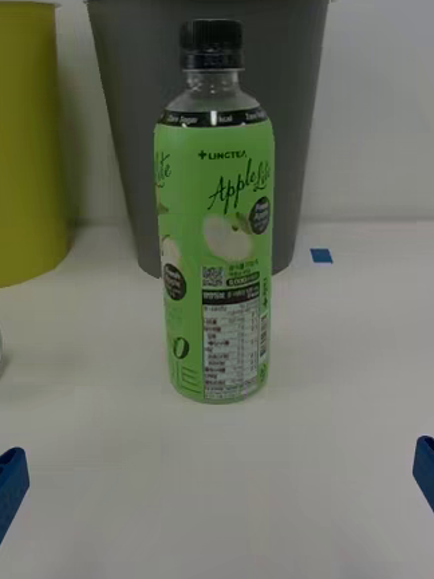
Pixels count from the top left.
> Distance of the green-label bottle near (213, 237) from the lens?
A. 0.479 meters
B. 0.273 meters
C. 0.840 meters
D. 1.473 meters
B.
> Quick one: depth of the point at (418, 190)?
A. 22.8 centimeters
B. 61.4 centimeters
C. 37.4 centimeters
B.
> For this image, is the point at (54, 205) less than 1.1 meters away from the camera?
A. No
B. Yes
B.
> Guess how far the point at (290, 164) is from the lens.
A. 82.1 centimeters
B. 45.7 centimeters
B.
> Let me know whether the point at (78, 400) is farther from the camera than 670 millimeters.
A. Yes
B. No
B.
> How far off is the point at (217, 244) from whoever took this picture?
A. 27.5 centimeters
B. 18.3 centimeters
A.
